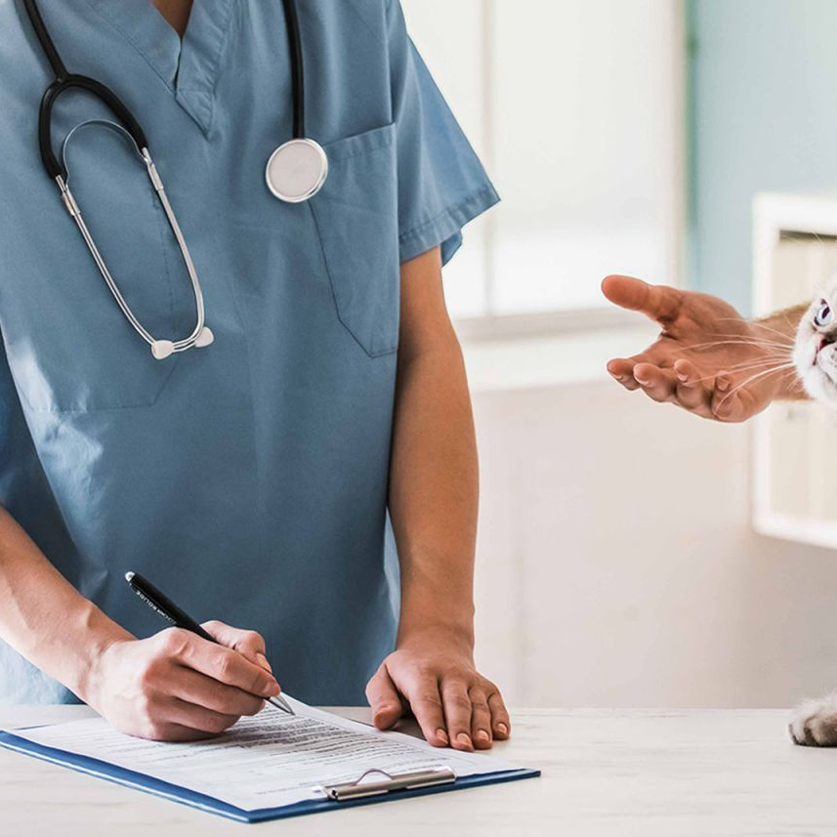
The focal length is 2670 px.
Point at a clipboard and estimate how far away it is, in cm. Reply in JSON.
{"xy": [315, 804], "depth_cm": 140.4}
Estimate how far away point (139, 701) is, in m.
1.521
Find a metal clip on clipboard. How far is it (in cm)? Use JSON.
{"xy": [388, 782], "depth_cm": 143.4}
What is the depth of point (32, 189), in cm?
169.0
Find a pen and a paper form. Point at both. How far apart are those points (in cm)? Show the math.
Pen: at (183, 622), depth ~ 155.7 cm
Paper form: at (261, 753), depth ~ 150.3 cm
Gap across the image ~ 8.8 cm
Depth gap = 155.7 - 150.3 = 5.4 cm
Total distance = sqrt(gap across the image**2 + depth gap**2) = sqrt(8.8**2 + 5.4**2) = 10.3 cm
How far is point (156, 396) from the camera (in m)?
1.736
